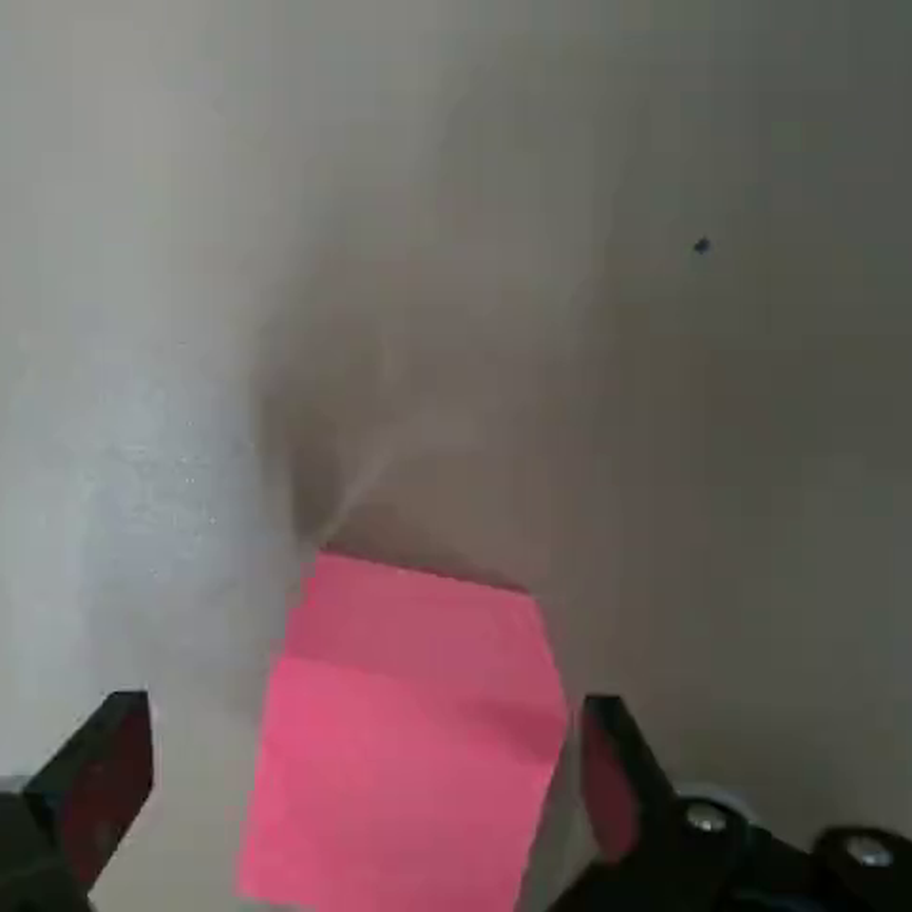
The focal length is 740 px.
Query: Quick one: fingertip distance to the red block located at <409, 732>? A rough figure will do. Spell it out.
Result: two centimetres
